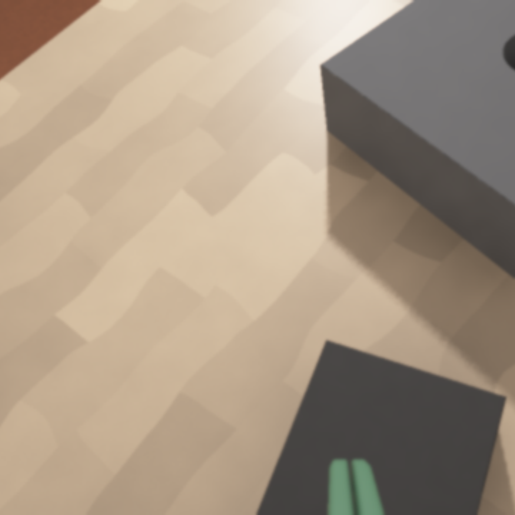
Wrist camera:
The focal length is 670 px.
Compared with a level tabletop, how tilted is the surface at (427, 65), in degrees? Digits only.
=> 0
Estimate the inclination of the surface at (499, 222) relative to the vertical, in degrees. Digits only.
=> 0
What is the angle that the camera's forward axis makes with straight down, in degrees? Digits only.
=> 33
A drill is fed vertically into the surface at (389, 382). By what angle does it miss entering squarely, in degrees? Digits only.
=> 0
